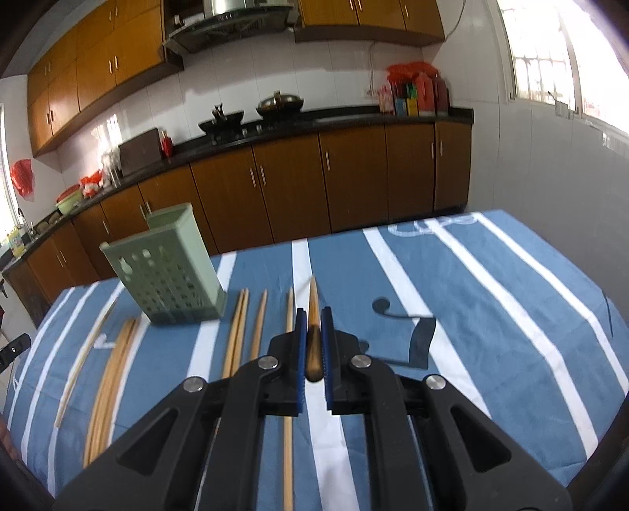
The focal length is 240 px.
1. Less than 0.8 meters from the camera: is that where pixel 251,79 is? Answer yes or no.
no
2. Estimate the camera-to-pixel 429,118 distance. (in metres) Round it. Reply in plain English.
About 1.3 meters from the camera.
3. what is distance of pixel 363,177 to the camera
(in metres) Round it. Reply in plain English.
Roughly 1.4 meters.
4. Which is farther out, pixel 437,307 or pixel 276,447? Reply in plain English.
I'd go with pixel 437,307.
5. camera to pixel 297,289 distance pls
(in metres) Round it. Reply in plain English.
Depth: 0.3 meters.
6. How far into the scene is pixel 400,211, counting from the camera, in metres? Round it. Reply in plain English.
Pixel 400,211 sits about 1.6 meters away.
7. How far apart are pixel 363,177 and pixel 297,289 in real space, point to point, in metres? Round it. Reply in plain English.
Close to 1.3 meters.
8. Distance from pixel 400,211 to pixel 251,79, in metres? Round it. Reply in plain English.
About 1.5 meters.
